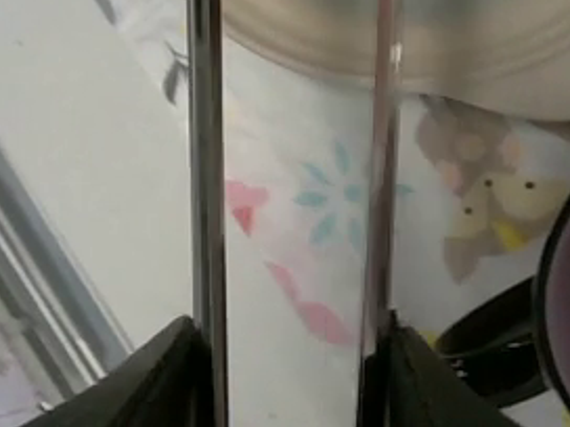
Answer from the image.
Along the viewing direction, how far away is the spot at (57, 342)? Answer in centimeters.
35.2 cm.
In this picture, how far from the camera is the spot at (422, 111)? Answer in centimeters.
25.4 cm.
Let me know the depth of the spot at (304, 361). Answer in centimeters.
30.0 cm.
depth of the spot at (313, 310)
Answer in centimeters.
29.2 cm.
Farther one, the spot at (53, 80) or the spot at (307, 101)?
The spot at (53, 80).
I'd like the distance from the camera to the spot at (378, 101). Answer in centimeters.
25.0 cm.
